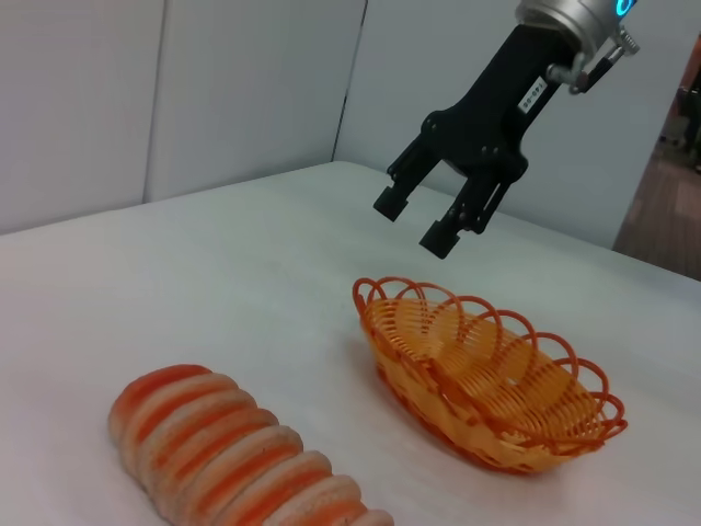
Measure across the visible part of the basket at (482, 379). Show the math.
Actual size ≈ 14.8 cm
Edge pixels: (357, 311), (601, 445)
Size in pixels = sqrt((601 - 357)^2 + (445 - 311)^2) = 278 px
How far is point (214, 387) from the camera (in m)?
0.290
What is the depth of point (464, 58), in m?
0.808
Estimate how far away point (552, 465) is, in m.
0.333
